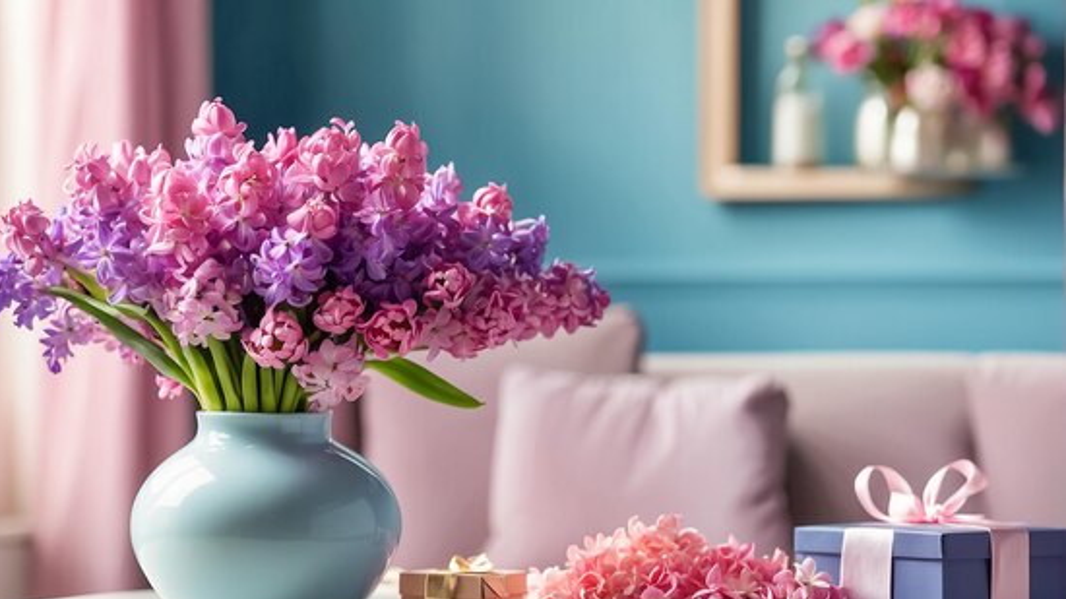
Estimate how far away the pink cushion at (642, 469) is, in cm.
317.7
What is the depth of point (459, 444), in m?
3.314
